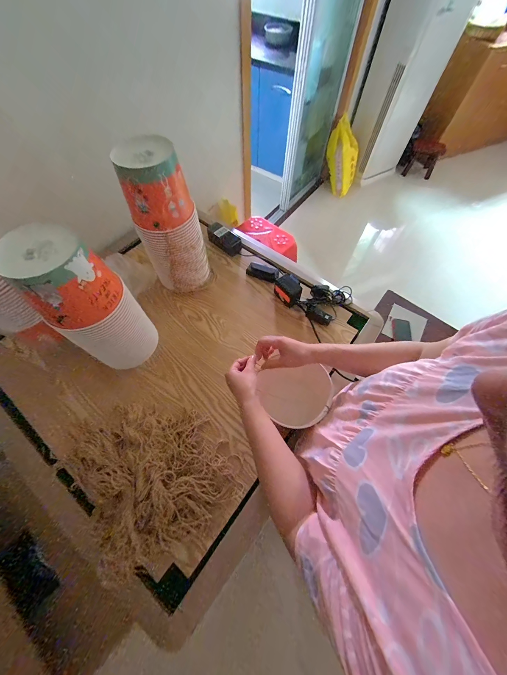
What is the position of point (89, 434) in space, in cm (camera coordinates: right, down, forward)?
(-38.1, 22.5, 56.1)

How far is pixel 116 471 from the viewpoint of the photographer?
0.497 m

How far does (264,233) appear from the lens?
1151 millimetres

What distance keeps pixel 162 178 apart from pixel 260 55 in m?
2.067

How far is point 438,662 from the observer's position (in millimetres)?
144

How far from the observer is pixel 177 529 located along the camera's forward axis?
1.565 feet

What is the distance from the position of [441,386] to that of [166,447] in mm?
516

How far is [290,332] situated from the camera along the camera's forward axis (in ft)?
2.362

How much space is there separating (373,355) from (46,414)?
769 mm

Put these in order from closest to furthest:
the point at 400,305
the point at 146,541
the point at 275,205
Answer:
the point at 146,541, the point at 400,305, the point at 275,205

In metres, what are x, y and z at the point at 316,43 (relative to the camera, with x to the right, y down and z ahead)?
(0.335, -1.562, 1.282)

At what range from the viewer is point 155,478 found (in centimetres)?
48.9

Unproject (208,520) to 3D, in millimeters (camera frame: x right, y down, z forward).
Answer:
(-93, 381, 501)

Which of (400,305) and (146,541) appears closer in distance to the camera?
(146,541)

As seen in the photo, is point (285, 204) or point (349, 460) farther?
point (285, 204)

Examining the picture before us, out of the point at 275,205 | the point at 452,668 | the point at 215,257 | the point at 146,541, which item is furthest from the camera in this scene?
the point at 275,205

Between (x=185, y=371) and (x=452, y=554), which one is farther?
(x=185, y=371)

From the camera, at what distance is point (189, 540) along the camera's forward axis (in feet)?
1.583

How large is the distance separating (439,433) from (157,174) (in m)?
0.619

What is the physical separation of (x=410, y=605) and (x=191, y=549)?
1.492ft

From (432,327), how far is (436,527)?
1166 millimetres

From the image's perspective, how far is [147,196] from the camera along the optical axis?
51.3cm

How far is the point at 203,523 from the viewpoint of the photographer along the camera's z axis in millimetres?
497
